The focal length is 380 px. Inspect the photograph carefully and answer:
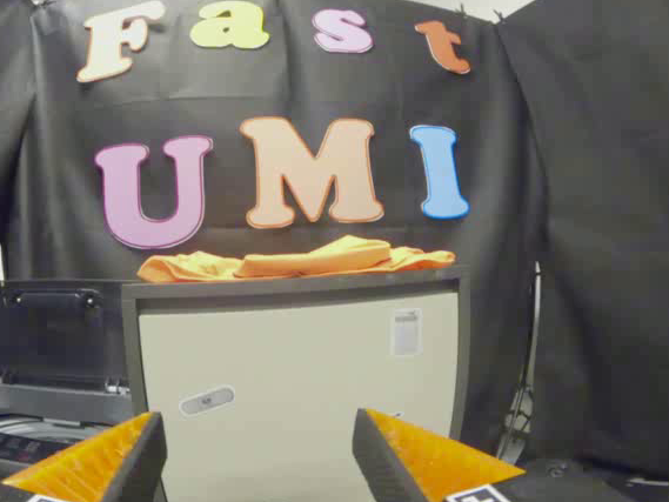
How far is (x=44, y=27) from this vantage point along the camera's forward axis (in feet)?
2.388

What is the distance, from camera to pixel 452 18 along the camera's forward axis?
1.128 m

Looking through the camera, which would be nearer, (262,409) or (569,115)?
(262,409)

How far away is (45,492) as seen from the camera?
0.059m

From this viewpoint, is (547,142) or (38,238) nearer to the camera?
(38,238)

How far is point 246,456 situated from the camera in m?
0.335

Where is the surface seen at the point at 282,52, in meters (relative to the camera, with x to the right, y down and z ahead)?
(-0.116, -0.622, 0.916)

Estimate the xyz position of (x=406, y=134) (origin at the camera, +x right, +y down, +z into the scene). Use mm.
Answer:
(203, -357, 992)

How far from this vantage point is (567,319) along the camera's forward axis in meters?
1.054

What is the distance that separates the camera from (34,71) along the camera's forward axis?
0.723 meters

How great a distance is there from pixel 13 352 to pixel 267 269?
1.851 feet

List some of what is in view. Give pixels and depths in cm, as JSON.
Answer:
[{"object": "orange garment", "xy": [302, 261], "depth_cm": 38.3}, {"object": "tall white cabinet", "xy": [313, 407], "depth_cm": 36.0}]

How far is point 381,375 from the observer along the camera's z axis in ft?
1.260

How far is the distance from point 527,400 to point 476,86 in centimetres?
121.3

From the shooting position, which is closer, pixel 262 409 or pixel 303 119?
pixel 262 409

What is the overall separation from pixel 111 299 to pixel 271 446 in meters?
0.417

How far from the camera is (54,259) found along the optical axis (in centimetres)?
75.0

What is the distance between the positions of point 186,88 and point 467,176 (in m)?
0.805
